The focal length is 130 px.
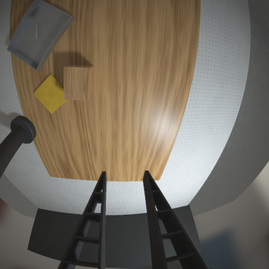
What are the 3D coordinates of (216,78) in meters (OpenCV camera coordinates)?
(0.214, -0.141, 0.266)

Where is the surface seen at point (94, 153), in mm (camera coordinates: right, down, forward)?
(-115, 55, 364)

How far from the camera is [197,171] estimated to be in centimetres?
48.4

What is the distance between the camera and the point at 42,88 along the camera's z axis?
0.752ft

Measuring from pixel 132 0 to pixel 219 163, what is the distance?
238.2 centimetres

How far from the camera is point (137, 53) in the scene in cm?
22.4

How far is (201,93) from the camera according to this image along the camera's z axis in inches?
11.36

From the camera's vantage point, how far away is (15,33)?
0.415 ft

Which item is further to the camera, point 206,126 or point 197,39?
point 206,126

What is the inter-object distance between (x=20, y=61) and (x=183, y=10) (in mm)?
381

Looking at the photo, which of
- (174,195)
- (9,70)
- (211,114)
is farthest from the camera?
(174,195)

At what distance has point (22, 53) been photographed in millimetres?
169

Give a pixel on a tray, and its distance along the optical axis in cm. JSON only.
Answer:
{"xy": [45, 33], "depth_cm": 16.1}

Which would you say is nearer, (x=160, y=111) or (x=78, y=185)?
(x=160, y=111)

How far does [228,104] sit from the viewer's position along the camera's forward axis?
315 millimetres

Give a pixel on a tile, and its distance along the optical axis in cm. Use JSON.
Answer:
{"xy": [50, 94], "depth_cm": 24.2}

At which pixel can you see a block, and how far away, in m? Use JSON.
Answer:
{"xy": [77, 82], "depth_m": 0.213}

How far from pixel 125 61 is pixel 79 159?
306 millimetres

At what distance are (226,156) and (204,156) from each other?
1.901 meters

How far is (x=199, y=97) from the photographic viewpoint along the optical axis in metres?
0.295
